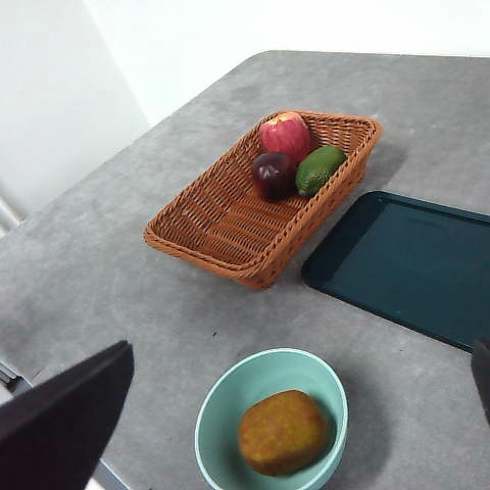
<question>On the screen, which way vertically is the golden fruit seen at 285,432 from the plate seen at 457,277? Up or down?</question>
<answer>down</answer>
<question>Given that the bowl seen at 224,409 won't move, must the plate seen at 457,277 go left or right to reach it?</question>
<answer>left</answer>
<question>Which sideways move, left or right, gets the gripper away from the golden fruit seen at 285,432?</question>
<answer>right</answer>
